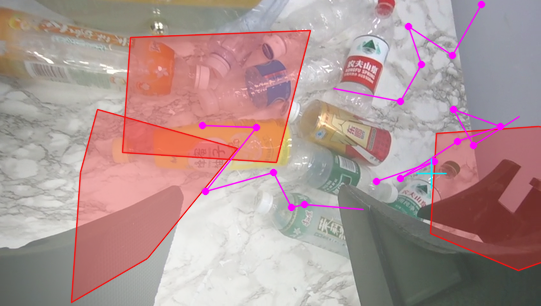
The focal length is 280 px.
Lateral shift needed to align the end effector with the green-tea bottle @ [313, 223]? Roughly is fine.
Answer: The lateral shift required before the jaws line up with the green-tea bottle @ [313, 223] is 0.06 meters to the right.
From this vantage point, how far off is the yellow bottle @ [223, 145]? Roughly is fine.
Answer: Relative to the camera, the yellow bottle @ [223, 145] sits at a depth of 0.34 meters.
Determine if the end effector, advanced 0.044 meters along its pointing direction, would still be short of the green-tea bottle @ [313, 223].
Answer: Yep
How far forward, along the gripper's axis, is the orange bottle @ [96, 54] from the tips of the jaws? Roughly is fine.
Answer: The axial distance from the jaws to the orange bottle @ [96, 54] is 0.18 meters.
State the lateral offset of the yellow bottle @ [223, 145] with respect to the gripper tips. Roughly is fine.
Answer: Laterally, the yellow bottle @ [223, 145] lies away from the gripper tips by 0.05 meters to the left.
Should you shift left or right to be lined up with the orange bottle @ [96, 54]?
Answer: Compared with the jaws, the orange bottle @ [96, 54] is off to the left.
